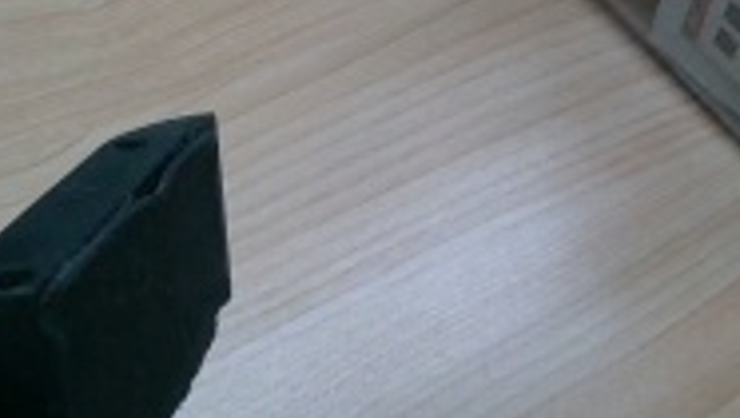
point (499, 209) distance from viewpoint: 21 cm
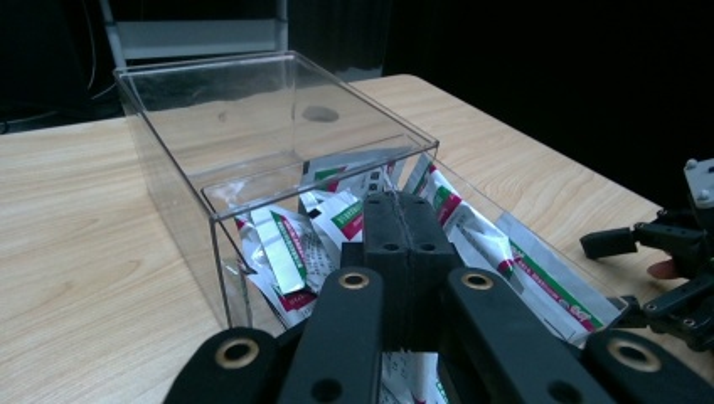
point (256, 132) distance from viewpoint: 37 cm
